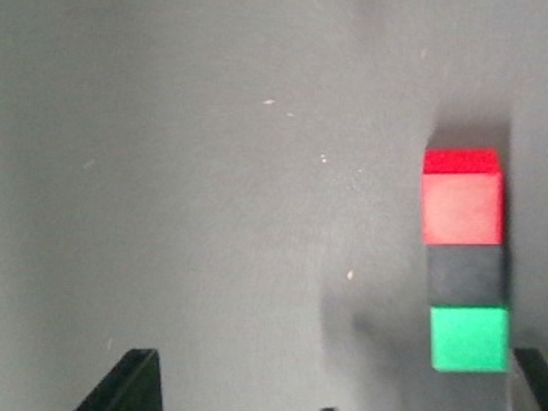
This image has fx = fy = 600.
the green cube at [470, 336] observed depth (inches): 11
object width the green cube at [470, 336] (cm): 3
